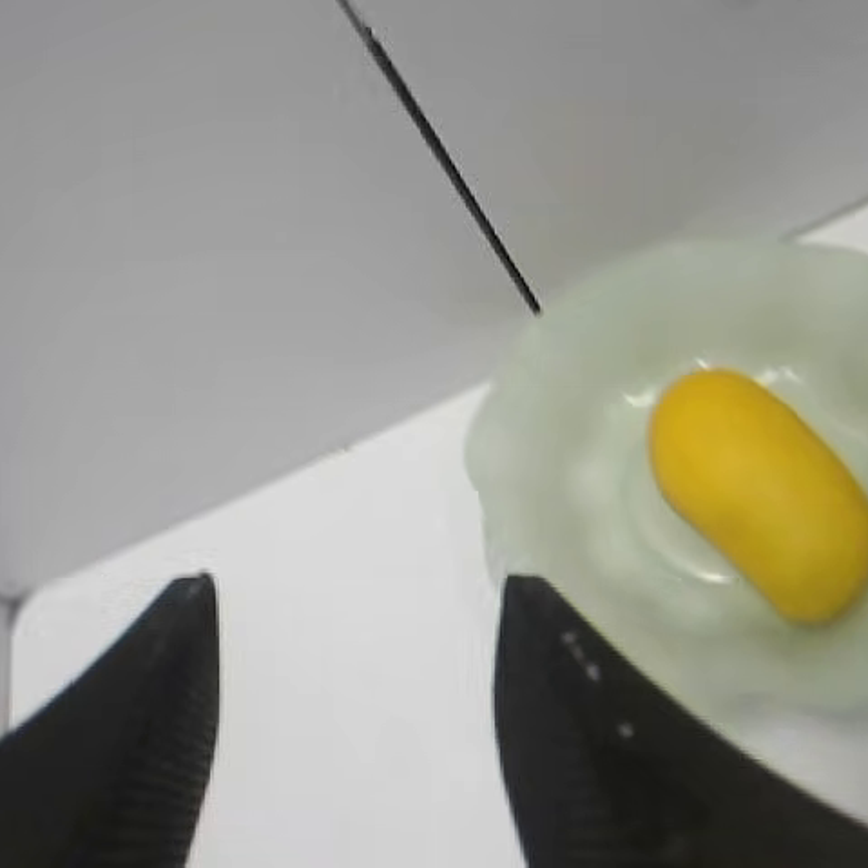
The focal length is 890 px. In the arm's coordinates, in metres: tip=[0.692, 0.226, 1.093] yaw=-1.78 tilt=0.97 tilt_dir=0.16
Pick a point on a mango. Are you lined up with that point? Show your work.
Mango: at (742, 468)
Spot straight below the gripper: (699, 828)
Gap right in the image ≈ 0.047 m
Gap up in the image ≈ 0.126 m
Image right, in the arm's axes = (cos(yaw), sin(yaw)) = (cos(-1.78), sin(-1.78)) = (-0.208, -0.978)
Image up, in the arm's axes = (-sin(yaw), cos(yaw)) = (0.978, -0.208)
Move = gap right × image right + gap up × image up = 0.047 × (-0.208, -0.978) + 0.126 × (0.978, -0.208) = (0.113, -0.072) m
Target = tip + move = (0.692, 0.226) + (0.113, -0.072) = (0.805, 0.154) m
Length of the move = √(0.113² + (-0.072)²) = 0.134 m
Lined up (within 0.02 m)? 0.134 ≥ 0.02, so no
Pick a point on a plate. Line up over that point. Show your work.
Plate: at (810, 319)
Spot straight below the gripper: (699, 828)
Gap right in the image ≈ 0.087 m
Gap up in the image ≈ 0.200 m
Image right, in the arm's axes = (cos(yaw), sin(yaw)) = (cos(-1.78), sin(-1.78)) = (-0.208, -0.978)
Image up, in the arm's axes = (-sin(yaw), cos(yaw)) = (0.978, -0.208)
Move = gap right × image right + gap up × image up = 0.087 × (-0.208, -0.978) + 0.200 × (0.978, -0.208) = (0.178, -0.127) m
Target = tip + move = (0.692, 0.226) + (0.178, -0.127) = (0.870, 0.099) m
Length of the move = √(0.178² + (-0.127)²) = 0.219 m
Lined up before moving (within 0.02 m)? 0.219 ≥ 0.02, so no
